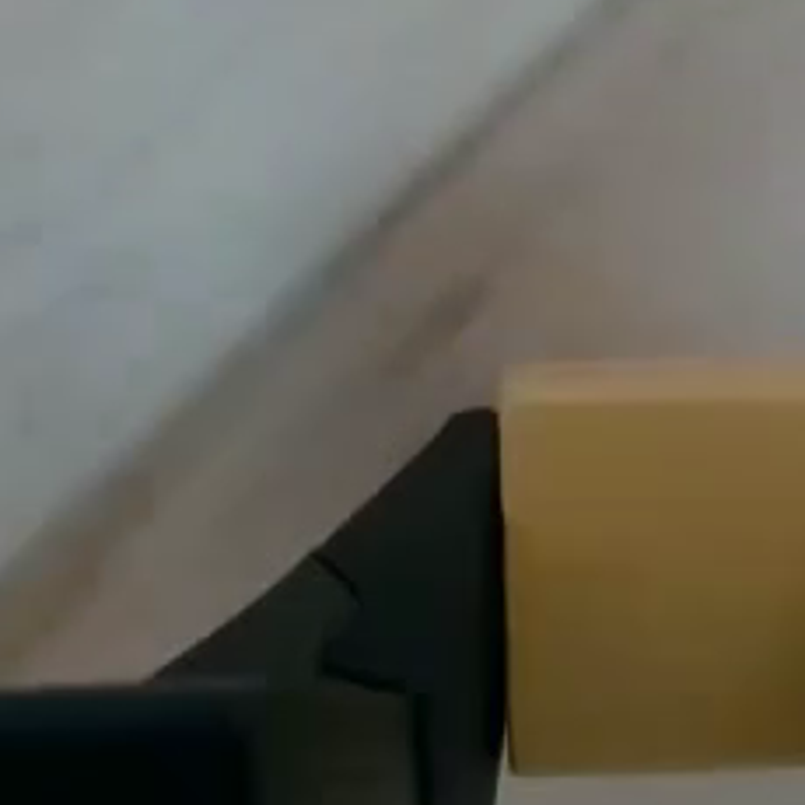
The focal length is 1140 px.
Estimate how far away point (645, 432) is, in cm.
8.3
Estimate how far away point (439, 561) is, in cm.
7.5
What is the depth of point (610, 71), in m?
0.123
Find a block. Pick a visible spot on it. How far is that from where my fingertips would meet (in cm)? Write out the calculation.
Where the fingertips would meet: pixel (662, 468), depth: about 11.0 cm
Block: pixel (698, 474), depth: about 8.3 cm
Ahead = object depth - fingertip depth = 8.3 - 11.0 = -2.7 cm
Right of the fingertips: about 0.0 cm
Down from the fingertips: about -0.4 cm
Distance = sqrt(ahead^2 + right^2 + down^2) = sqrt((-2.7)^2 + 0.0^2 + (-0.4)^2) = 2.7 cm
